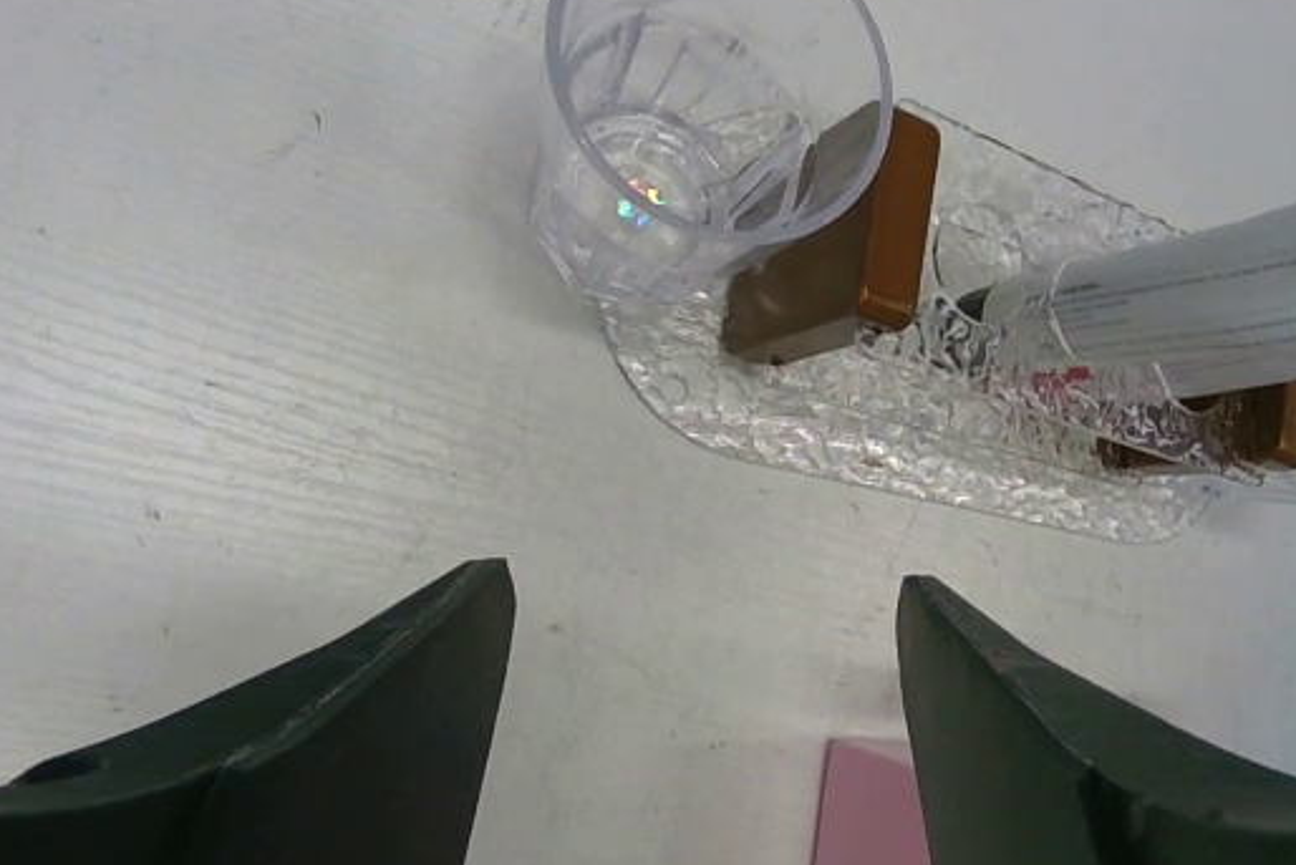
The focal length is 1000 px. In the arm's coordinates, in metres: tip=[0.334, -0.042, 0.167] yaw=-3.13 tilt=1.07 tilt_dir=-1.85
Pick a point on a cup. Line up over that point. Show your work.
Cup: at (714, 51)
Where the gripper would land: (471, 585)
Error right in the image ≈ 0.050 m
Error up in the image ≈ 0.150 m
Image right, in the arm's axes = (cos(yaw), sin(yaw)) = (cos(-3.13), sin(-3.13)) = (-1.000, -0.012)
Image up, in the arm's axes = (-sin(yaw), cos(yaw)) = (0.012, -1.000)
Move = error right × image right + error up × image up = 0.050 × (-1.000, -0.012) + 0.150 × (0.012, -1.000) = (-0.048, -0.151) m
Target = tip + move = (0.334, -0.042) + (-0.048, -0.151) = (0.286, -0.193) m
Distance to move = √((-0.048)² + (-0.151)²) = 0.158 m
Already lined up (within 0.02 m)? 0.158 ≥ 0.02, so no
